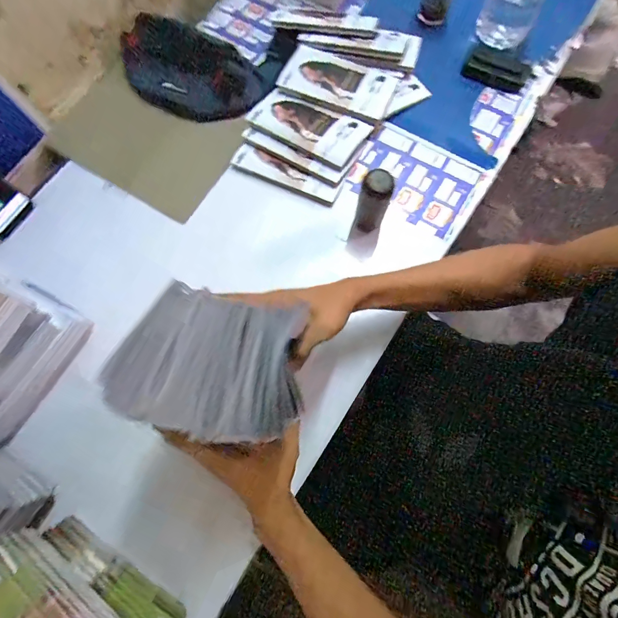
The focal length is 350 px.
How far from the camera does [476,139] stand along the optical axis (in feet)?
1.871

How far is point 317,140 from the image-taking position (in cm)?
53.9

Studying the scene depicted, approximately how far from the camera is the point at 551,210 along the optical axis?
1397 millimetres

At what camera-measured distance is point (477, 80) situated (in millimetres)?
587

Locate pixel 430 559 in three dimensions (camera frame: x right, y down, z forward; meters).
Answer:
(0.119, 0.246, 0.348)

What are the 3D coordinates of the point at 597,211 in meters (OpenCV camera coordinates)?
(1.189, -0.400, 1.457)

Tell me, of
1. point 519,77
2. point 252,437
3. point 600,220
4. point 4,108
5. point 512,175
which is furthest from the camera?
point 600,220

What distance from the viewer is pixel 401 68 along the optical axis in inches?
23.00

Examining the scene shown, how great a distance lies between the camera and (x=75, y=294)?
511 mm

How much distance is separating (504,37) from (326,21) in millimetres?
303

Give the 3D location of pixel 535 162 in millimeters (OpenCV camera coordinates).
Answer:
(841, -545, 1314)

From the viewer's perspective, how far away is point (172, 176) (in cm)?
64.7

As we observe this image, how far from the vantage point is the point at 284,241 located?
56.8 centimetres

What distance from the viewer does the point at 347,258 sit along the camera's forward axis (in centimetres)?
56.6

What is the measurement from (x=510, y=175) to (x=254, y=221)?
1.213 metres

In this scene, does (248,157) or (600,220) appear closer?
(248,157)

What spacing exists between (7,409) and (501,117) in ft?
2.673

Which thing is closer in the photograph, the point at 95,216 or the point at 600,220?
the point at 95,216

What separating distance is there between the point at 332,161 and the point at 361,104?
11.7cm

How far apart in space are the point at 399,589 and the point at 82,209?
639mm

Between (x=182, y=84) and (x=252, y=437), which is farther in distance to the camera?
(x=182, y=84)

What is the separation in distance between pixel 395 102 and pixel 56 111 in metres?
0.547

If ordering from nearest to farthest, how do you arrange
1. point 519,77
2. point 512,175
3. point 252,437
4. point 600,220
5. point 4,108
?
1. point 252,437
2. point 4,108
3. point 519,77
4. point 512,175
5. point 600,220
